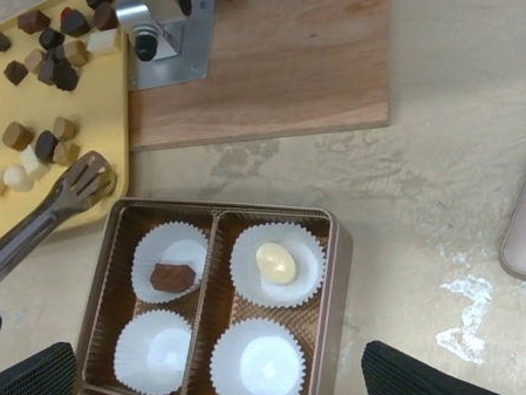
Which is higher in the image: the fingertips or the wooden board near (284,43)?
The wooden board near (284,43).
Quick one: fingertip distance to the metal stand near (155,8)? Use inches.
15.4 in.
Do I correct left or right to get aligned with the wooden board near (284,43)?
Right.
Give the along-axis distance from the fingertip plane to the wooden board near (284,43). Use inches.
14.8 in.
